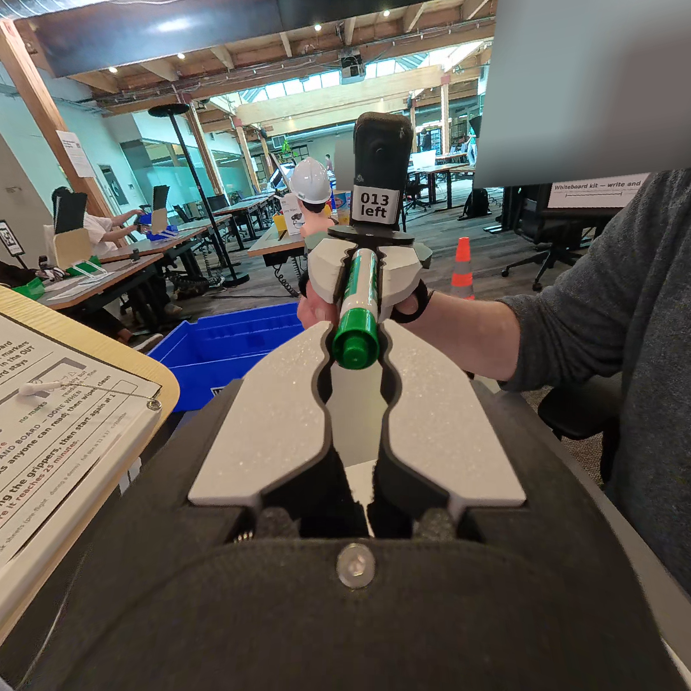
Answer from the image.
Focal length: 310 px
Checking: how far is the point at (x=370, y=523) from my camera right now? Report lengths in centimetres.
The camera is 34 cm from the point at (x=370, y=523).
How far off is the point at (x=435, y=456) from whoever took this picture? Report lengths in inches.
The camera is 3 in from the point at (x=435, y=456).
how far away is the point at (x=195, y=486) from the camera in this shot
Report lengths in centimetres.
Roughly 7 cm from the viewpoint.
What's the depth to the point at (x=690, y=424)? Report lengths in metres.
I'd say 0.22 m.
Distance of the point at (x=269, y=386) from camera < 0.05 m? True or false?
False.
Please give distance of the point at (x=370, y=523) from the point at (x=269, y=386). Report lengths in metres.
Straight line: 0.31 m.
